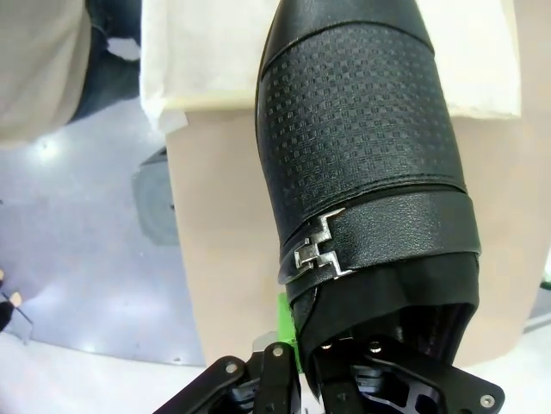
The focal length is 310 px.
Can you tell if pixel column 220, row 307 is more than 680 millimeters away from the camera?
Nope.
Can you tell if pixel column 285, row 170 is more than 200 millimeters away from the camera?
Nope.
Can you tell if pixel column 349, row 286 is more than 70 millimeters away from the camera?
Yep.
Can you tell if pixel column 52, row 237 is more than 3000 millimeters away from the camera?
Nope.
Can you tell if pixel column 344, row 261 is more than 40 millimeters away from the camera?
Yep.
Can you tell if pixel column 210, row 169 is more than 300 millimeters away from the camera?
Yep.
